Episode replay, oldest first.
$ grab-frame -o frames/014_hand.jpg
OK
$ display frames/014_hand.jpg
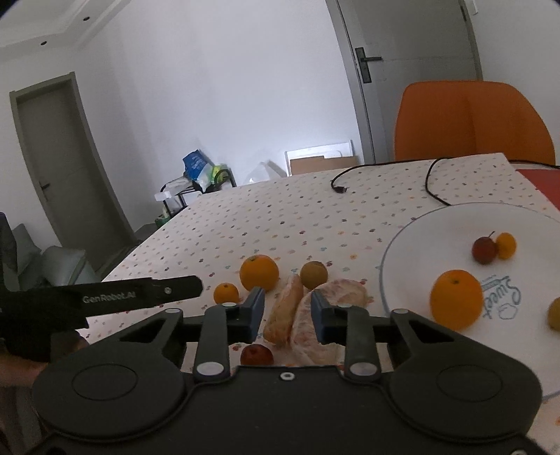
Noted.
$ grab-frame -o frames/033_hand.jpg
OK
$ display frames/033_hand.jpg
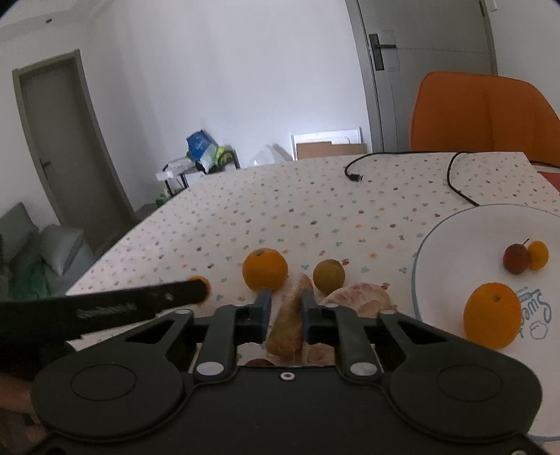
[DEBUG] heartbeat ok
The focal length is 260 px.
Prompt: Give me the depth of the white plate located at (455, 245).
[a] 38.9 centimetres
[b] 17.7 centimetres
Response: [b]

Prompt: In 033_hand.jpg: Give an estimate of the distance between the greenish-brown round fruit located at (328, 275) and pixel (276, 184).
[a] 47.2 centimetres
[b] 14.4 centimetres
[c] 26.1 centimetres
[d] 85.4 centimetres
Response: [c]

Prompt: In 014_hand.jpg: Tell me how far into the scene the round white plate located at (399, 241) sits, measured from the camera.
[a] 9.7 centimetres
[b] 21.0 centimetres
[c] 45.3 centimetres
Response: [b]

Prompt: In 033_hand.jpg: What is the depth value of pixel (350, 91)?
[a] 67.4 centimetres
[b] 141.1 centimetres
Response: [b]

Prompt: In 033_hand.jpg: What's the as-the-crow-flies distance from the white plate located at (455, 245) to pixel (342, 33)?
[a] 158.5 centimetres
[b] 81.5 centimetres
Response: [a]

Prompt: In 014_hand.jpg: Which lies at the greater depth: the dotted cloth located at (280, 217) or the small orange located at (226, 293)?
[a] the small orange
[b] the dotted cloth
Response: [b]

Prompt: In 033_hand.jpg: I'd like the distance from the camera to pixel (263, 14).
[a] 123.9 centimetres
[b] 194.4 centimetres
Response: [a]

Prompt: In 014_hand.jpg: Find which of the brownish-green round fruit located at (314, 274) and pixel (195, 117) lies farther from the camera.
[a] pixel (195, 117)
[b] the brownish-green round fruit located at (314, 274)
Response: [a]

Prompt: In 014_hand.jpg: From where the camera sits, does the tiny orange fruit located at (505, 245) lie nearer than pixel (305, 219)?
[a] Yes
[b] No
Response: [a]

